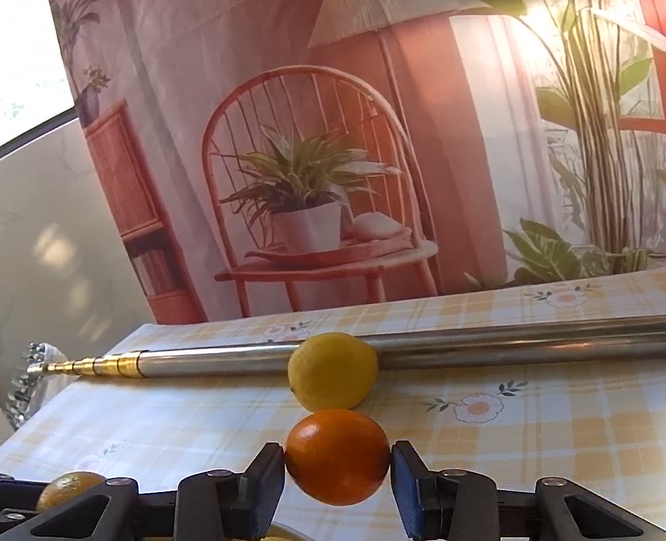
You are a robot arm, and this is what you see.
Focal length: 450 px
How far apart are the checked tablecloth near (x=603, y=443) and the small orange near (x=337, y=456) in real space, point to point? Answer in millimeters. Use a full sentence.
The Euclidean distance from the checked tablecloth near (x=603, y=443) to the small orange near (x=337, y=456) measures 167mm.
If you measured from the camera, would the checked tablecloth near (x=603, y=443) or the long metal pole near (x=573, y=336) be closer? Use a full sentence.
Of the two, the checked tablecloth near (x=603, y=443) and the long metal pole near (x=573, y=336), the one nearest the camera is the checked tablecloth.
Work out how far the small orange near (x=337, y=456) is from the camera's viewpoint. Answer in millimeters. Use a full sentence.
In camera coordinates, the small orange near (x=337, y=456) has a depth of 128mm.
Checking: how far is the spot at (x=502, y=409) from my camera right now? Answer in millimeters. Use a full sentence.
From where the picture was taken, the spot at (x=502, y=409) is about 260mm away.
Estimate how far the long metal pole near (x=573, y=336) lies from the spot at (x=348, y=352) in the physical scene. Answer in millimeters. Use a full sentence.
The spot at (x=348, y=352) and the long metal pole near (x=573, y=336) are 150mm apart.
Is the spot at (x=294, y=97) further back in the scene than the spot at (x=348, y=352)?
yes
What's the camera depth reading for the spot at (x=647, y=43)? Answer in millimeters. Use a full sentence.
The z-distance from the camera to the spot at (x=647, y=43) is 461mm.
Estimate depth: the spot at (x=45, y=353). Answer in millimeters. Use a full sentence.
The spot at (x=45, y=353) sits 633mm from the camera.
